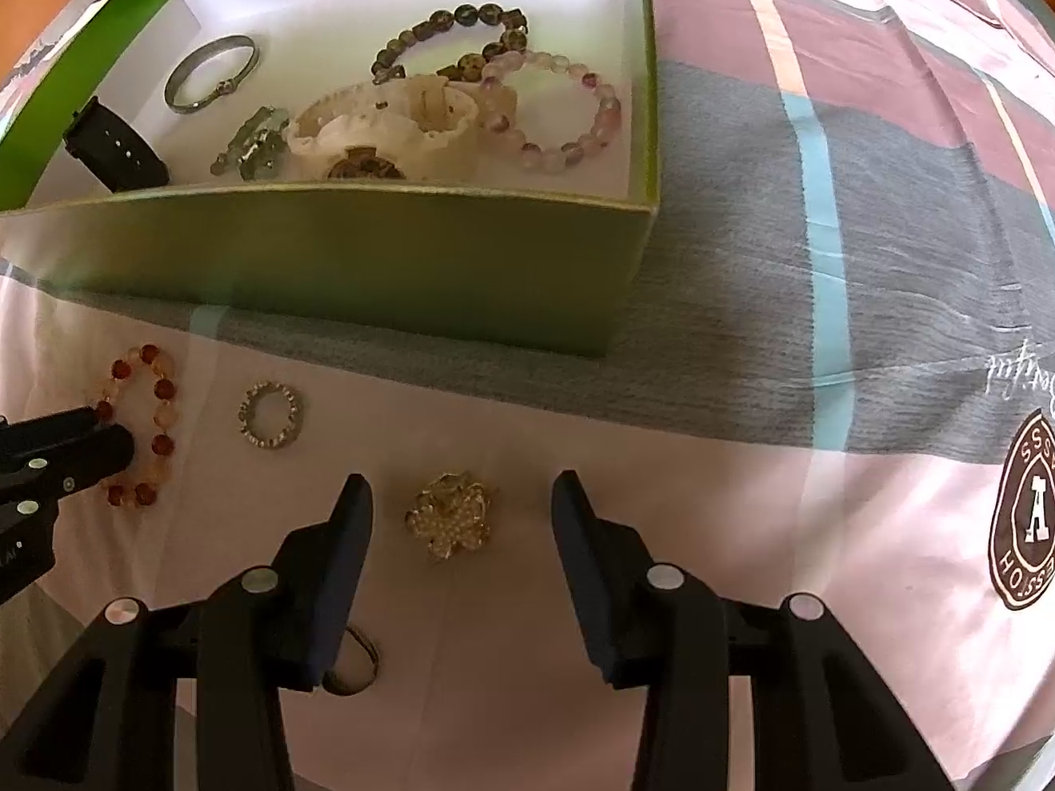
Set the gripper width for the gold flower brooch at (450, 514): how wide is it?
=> approx. 0.024 m
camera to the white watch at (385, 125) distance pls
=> approx. 0.129 m
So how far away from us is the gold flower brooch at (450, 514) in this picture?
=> approx. 0.132 m
